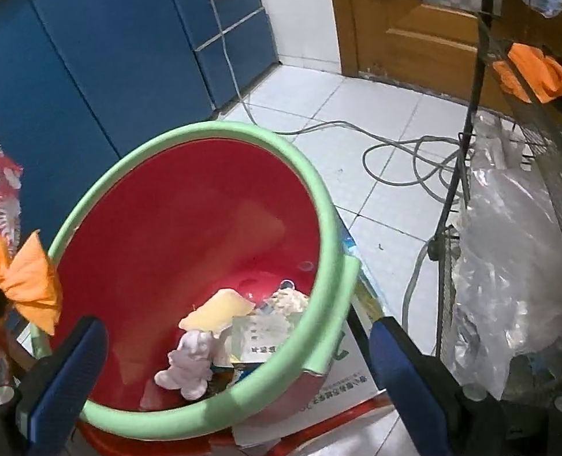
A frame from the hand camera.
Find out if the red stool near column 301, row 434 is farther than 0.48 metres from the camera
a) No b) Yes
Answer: a
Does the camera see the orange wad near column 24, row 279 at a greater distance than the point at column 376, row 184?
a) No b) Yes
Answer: a
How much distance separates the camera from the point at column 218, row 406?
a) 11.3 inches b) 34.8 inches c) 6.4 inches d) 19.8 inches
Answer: c
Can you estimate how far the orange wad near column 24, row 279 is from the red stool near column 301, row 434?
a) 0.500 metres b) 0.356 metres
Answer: b
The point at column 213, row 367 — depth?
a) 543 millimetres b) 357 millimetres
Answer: b
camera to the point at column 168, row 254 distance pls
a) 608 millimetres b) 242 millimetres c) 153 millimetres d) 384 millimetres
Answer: d
